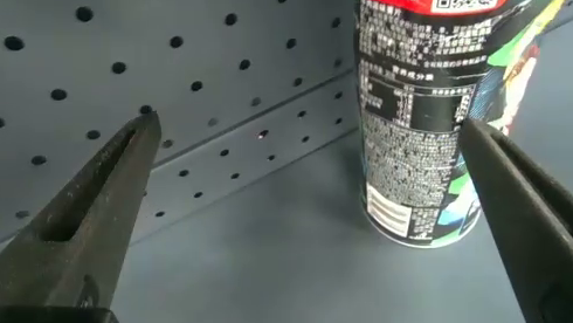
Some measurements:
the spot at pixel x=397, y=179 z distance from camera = 17 cm
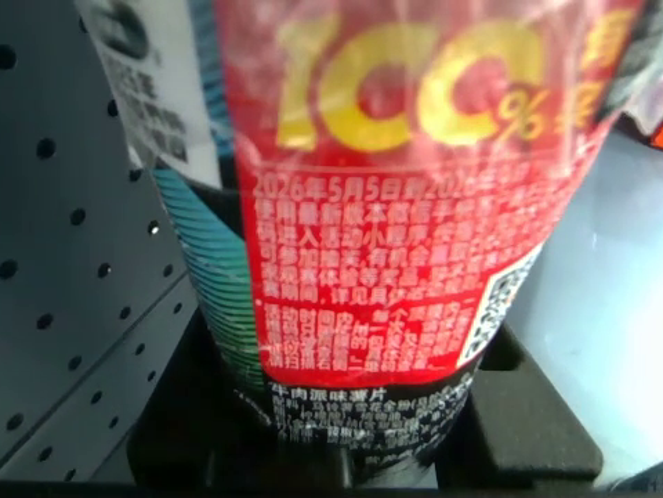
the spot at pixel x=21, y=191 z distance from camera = 11 cm
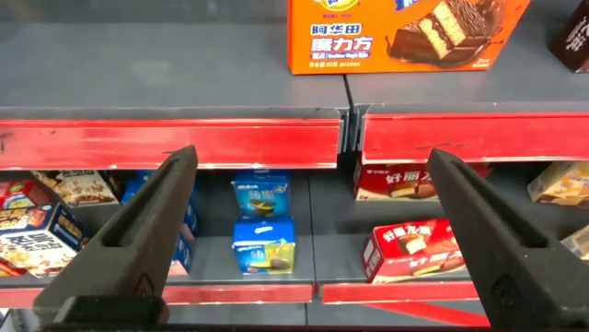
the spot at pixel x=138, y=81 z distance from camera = 25 cm
